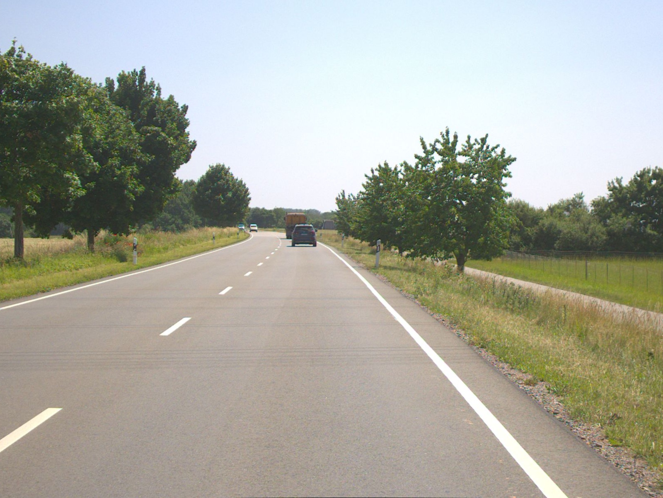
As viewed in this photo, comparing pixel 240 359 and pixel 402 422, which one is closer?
pixel 402 422

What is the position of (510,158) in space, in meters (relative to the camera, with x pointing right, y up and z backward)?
(6.41, 3.22, -50.71)

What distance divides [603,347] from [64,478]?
11439 mm

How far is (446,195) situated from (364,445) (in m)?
44.7

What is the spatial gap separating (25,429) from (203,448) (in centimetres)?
157

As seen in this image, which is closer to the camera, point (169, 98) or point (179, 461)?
point (179, 461)

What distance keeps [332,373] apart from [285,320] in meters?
8.12

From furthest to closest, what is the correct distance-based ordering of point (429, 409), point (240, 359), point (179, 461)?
point (240, 359), point (429, 409), point (179, 461)

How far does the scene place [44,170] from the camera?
46106 mm

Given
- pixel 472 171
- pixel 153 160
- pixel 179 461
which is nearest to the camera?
pixel 179 461

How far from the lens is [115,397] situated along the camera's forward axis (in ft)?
41.0

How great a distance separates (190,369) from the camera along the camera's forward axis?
49.2 ft

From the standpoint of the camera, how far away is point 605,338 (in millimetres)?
20083

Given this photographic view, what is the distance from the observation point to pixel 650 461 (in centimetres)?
954

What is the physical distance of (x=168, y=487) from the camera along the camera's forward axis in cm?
824

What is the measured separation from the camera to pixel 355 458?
9.39 m

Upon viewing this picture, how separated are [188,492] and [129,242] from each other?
57.7m

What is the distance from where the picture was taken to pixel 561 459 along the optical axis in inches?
369

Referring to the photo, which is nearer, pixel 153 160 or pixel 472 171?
pixel 472 171

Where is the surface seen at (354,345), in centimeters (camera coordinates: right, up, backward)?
(29, -122, -1804)

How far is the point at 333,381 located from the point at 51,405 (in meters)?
3.18

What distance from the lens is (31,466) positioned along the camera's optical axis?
29.5ft

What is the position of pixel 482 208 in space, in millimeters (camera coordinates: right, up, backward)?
(5550, 1453, -51944)
